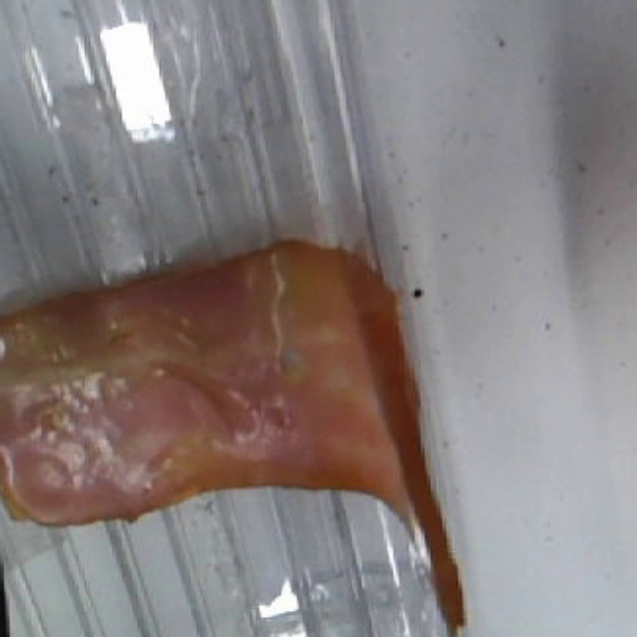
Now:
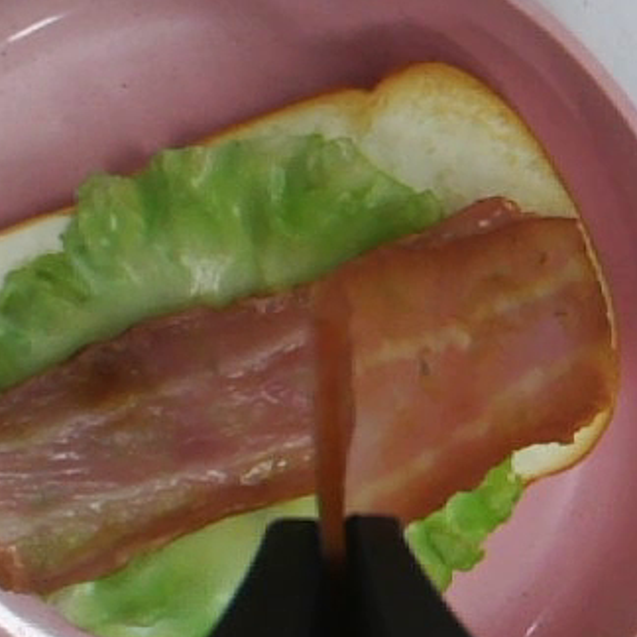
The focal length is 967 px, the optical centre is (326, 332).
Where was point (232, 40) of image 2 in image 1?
out of view
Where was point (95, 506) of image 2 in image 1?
out of view
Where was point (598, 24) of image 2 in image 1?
out of view
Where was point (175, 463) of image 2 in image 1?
out of view
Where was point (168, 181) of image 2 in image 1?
out of view
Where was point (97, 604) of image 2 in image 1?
out of view
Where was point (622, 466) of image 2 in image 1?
out of view
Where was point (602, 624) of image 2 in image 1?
out of view
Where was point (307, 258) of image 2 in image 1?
out of view
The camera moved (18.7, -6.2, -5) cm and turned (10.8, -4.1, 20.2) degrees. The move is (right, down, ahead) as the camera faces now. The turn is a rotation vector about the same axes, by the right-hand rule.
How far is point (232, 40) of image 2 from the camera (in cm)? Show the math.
Same point in image 1: out of view, so can't triangulate
Depth ≈ 21.5 cm
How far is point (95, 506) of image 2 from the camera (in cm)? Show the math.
Same point in image 1: out of view, so can't triangulate
Depth ≈ 19.6 cm
